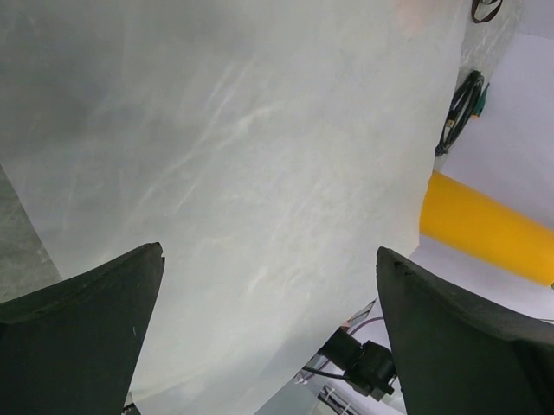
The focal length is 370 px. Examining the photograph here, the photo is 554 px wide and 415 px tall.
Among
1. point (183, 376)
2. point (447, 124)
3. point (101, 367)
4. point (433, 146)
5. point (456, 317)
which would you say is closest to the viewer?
point (456, 317)

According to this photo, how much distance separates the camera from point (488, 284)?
0.843 m

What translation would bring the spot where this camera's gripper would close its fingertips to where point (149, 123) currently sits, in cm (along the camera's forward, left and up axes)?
(6.0, 6.8, 6.5)

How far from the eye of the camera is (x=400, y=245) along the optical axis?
26.30 inches

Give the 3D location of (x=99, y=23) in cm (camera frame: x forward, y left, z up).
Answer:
(16.6, 7.8, 8.2)

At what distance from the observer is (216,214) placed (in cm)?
29.4

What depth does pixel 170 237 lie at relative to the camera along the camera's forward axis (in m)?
0.266

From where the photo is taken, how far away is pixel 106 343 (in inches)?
4.10

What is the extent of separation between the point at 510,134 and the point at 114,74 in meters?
0.914

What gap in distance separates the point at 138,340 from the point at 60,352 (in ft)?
0.157

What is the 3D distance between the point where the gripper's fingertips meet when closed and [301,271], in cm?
34.1

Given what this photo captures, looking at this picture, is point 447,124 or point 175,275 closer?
point 175,275

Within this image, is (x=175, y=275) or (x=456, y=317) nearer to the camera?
(x=456, y=317)

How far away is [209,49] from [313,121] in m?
0.140

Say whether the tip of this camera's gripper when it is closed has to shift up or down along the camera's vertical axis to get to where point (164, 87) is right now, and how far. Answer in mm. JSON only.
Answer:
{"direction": "up", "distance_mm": 84}

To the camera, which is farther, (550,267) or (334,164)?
(550,267)

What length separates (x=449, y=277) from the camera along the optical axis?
0.887 meters

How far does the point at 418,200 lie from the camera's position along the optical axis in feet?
2.064

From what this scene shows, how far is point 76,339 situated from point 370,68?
1.149 feet

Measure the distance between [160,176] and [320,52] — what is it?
16.1cm

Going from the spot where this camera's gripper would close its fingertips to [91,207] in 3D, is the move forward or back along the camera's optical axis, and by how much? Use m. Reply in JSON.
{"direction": "forward", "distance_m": 0.057}

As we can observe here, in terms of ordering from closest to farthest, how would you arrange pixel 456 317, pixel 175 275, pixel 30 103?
pixel 456 317 < pixel 30 103 < pixel 175 275

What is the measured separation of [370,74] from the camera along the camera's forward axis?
367 mm

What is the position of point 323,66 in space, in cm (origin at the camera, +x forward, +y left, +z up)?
(30.6, -3.8, 11.6)

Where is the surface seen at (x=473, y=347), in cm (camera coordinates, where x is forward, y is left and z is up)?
(7.3, -3.9, -2.8)

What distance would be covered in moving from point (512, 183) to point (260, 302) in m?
0.708

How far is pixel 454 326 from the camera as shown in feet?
0.263
